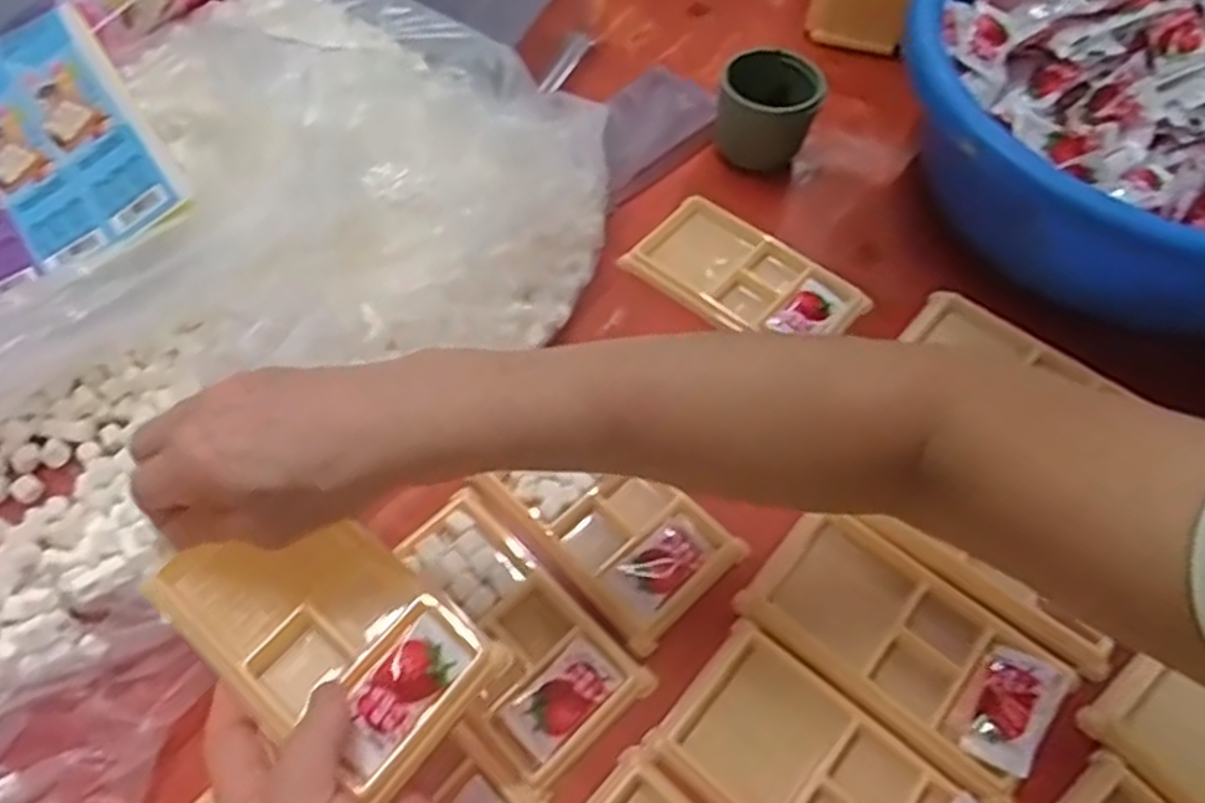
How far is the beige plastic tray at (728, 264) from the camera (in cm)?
53.8
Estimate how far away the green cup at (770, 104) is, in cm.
59.1
